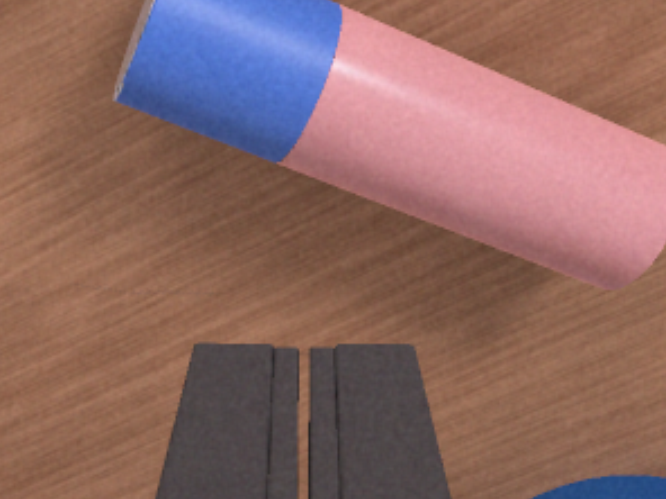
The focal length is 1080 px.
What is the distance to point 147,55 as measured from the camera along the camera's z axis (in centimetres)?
11.8

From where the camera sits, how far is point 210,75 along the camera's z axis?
0.120m

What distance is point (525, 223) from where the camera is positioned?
0.438 ft

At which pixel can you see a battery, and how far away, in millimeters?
[397, 120], 125 millimeters

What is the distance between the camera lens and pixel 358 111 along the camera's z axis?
0.407 feet

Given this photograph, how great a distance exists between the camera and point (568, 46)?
14.4cm

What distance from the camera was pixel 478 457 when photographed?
18.2 centimetres
